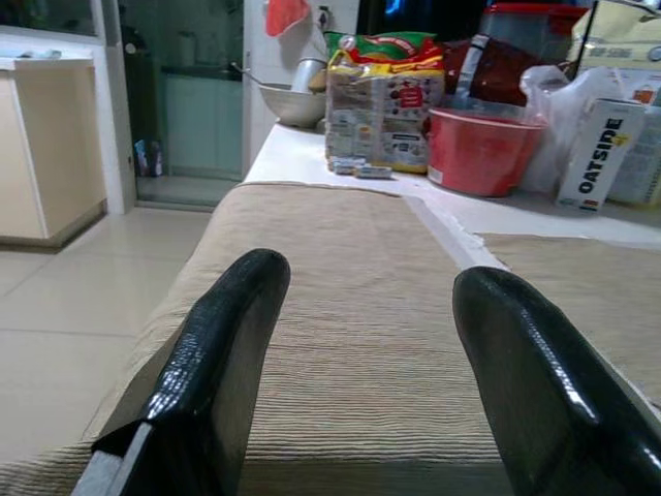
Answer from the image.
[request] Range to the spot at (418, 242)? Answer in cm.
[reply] I'd estimate 32.6 centimetres.
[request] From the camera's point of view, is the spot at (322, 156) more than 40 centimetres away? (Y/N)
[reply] Y
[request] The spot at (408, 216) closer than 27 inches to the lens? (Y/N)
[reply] Y
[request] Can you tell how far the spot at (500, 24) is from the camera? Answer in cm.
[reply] Somewhere near 53.6 centimetres.
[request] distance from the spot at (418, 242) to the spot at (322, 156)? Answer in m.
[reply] Straight line: 0.273 metres.
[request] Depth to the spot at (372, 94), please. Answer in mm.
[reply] Approximately 501 millimetres.
